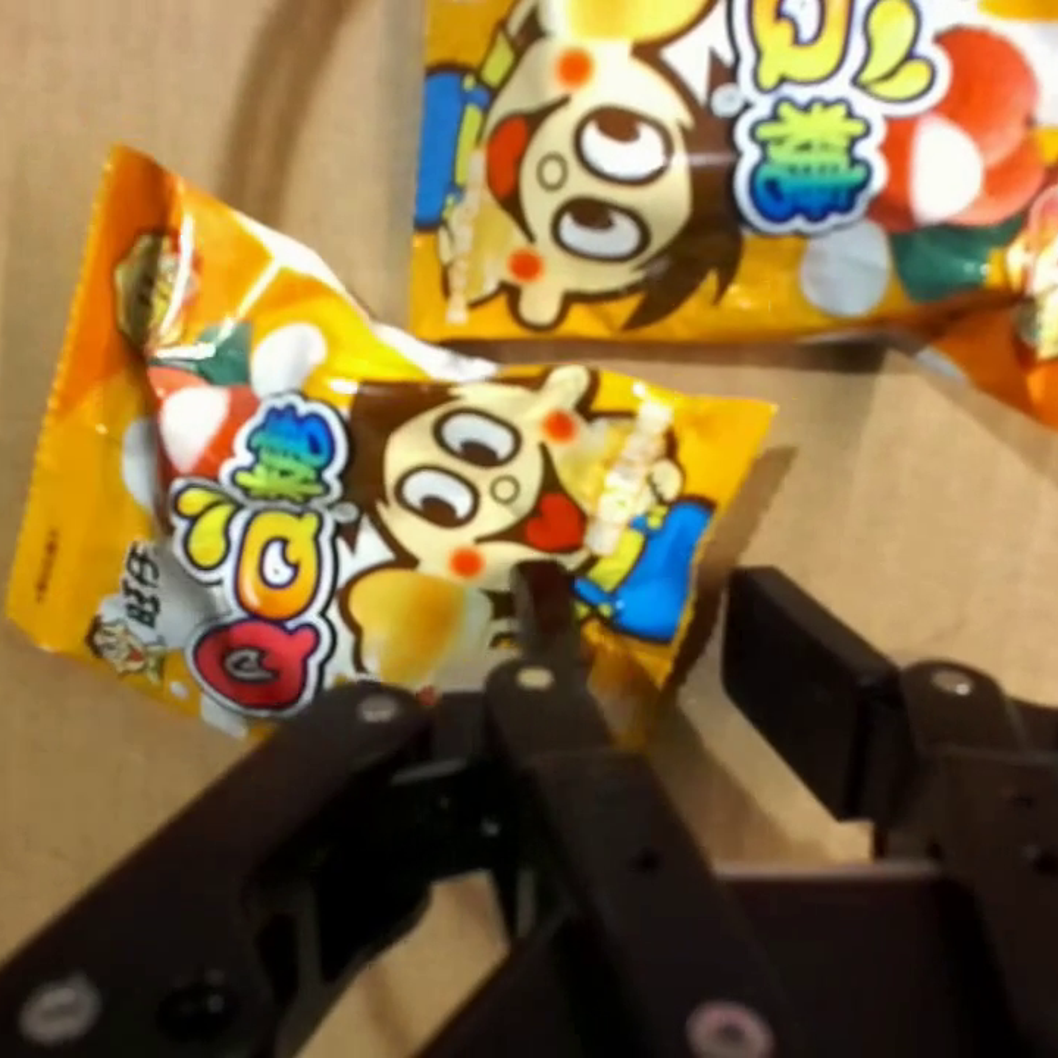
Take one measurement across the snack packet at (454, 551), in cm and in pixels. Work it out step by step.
True span ≈ 10.8 cm
Endpoints: (53, 390), (679, 641)
Apparent span = sqrt((679 - 53)^2 + (641 - 390)^2) = 674 px
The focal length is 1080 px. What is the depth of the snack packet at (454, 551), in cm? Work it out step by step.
Depth = focal length * true span / apparent span = 1080 * 10.8 / 674 = 17.3 cm
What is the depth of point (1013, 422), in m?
0.156
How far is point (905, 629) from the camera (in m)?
0.165
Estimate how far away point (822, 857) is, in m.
0.175
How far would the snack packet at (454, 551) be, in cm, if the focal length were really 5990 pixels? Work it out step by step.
Depth = focal length * true span / apparent span = 5990 * 10.8 / 674 = 96.0 cm
